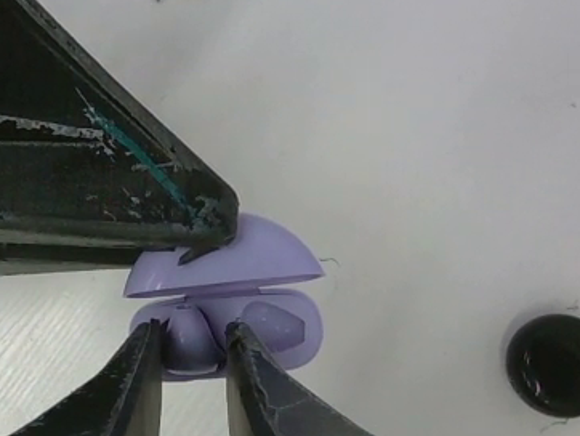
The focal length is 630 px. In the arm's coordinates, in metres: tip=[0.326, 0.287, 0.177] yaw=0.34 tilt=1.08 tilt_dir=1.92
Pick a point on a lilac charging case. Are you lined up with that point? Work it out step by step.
Lilac charging case: at (218, 289)
Going straight down, the gripper lands at: (194, 334)
Offset right in the image ≈ 0.006 m
Offset up in the image ≈ 0.009 m
Image right, in the arm's axes = (cos(yaw), sin(yaw)) = (cos(0.34), sin(0.34)) = (0.943, 0.333)
Image up, in the arm's axes = (-sin(yaw), cos(yaw)) = (-0.333, 0.943)
Move = offset right × image right + offset up × image up = 0.006 × (0.943, 0.333) + 0.009 × (-0.333, 0.943) = (0.003, 0.010) m
New position = tip + move = (0.326, 0.287) + (0.003, 0.010) = (0.329, 0.297) m
Distance to move = √(0.003² + 0.010²) = 0.010 m
Lined up (within 0.02 m)? 0.010 < 0.02, so yes
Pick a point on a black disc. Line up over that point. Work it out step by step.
Black disc: at (559, 361)
Going straight down, the gripper lands at: (194, 334)
Offset right in the image ≈ 0.169 m
Offset up in the image ≈ -0.002 m
Image right, in the arm's axes = (cos(yaw), sin(yaw)) = (cos(0.34), sin(0.34)) = (0.943, 0.333)
Image up, in the arm's axes = (-sin(yaw), cos(yaw)) = (-0.333, 0.943)
Move = offset right × image right + offset up × image up = 0.169 × (0.943, 0.333) + (-0.002) × (-0.333, 0.943) = (0.160, 0.054) m
New position = tip + move = (0.326, 0.287) + (0.160, 0.054) = (0.486, 0.341) m
Distance to move = √(0.160² + 0.054²) = 0.169 m
Lined up already (within 0.02 m)? 0.169 ≥ 0.02, so no
